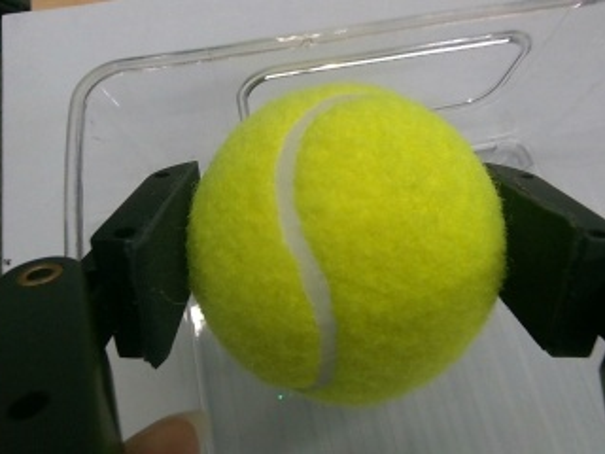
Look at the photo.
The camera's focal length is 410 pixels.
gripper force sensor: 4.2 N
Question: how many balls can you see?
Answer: there's one ball.

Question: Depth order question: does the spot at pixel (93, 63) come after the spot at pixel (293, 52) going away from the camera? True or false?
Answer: true

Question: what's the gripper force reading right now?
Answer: 4.2 N

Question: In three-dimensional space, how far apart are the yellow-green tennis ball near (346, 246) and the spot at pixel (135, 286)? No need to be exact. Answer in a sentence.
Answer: Going straight from the yellow-green tennis ball near (346, 246) to the spot at pixel (135, 286) covers 4 cm.

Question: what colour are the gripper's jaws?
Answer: the gripper's jaws are black.

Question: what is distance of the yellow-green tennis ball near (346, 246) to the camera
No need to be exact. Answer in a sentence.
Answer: Judging by eye, the yellow-green tennis ball near (346, 246) is 7 cm from the camera.

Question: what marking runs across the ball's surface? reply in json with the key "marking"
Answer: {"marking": "curved white line"}

